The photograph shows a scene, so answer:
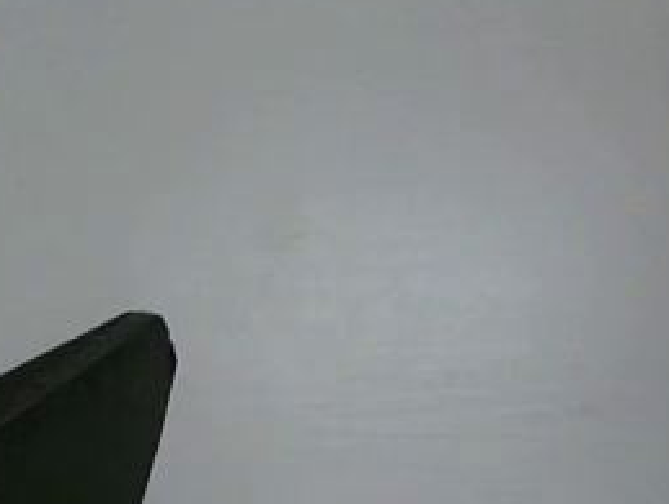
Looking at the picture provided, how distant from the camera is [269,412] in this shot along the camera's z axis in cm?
50.5

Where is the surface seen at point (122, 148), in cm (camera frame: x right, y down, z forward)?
(-10.8, -5.4, 54.7)

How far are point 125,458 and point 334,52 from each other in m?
0.447

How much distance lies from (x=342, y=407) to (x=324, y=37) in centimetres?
20.6

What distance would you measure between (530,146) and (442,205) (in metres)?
0.061

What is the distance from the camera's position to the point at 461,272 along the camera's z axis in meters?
0.527

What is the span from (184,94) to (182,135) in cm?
2.4

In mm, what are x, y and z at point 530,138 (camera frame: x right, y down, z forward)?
(109, -63, 551)

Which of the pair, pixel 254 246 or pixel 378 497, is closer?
pixel 378 497

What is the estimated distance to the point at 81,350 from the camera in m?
0.133

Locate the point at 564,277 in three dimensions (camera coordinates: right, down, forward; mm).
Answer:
(122, 14, 526)

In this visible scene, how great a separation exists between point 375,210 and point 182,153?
10.5 cm

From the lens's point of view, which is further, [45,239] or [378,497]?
[45,239]

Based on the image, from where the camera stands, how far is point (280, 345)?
51.5cm

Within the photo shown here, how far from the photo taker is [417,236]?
533 mm

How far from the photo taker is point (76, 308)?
52.1 cm

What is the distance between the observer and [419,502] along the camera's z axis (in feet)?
1.610

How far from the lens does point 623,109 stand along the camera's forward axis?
557 millimetres

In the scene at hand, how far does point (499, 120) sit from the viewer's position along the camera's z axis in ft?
1.816

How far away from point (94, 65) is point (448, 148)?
19.4 cm
